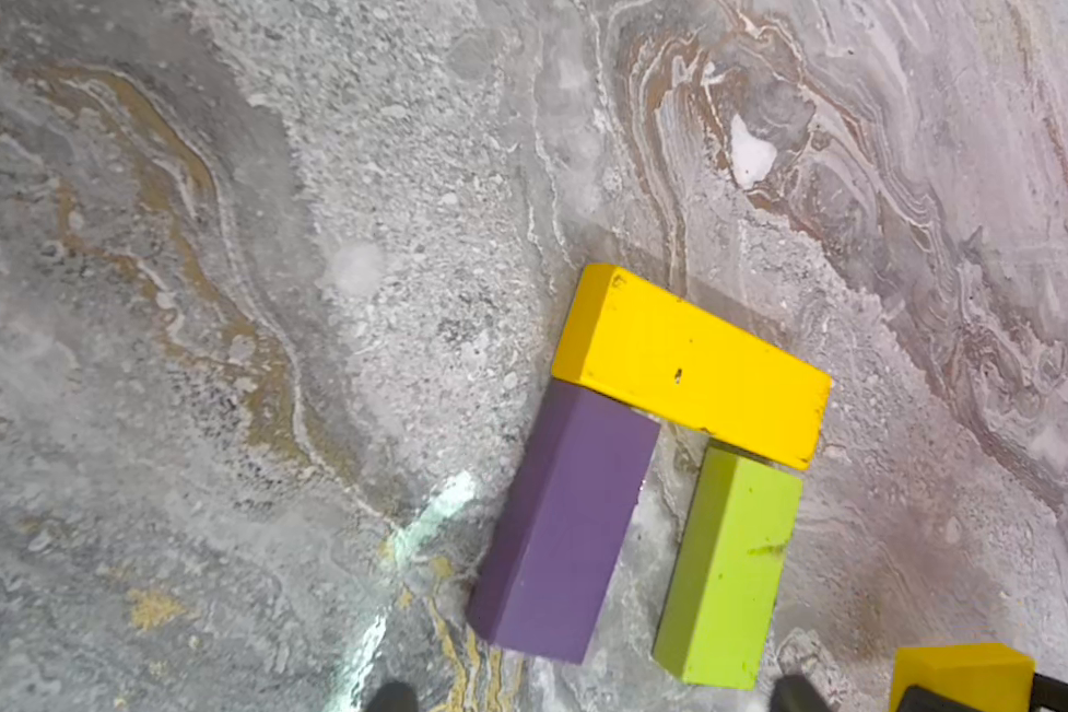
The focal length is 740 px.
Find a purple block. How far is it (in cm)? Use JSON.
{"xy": [572, 500], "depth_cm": 18.1}
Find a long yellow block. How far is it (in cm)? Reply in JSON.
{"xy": [658, 353], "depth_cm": 19.4}
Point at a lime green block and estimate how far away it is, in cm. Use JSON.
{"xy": [747, 500], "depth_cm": 21.4}
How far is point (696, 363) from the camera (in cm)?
20.1
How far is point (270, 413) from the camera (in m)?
0.156
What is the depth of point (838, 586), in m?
0.261
